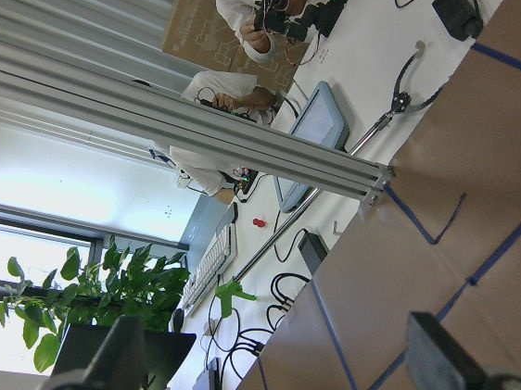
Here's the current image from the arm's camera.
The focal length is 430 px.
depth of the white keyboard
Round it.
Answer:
140cm
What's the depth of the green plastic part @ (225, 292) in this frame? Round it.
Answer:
111cm
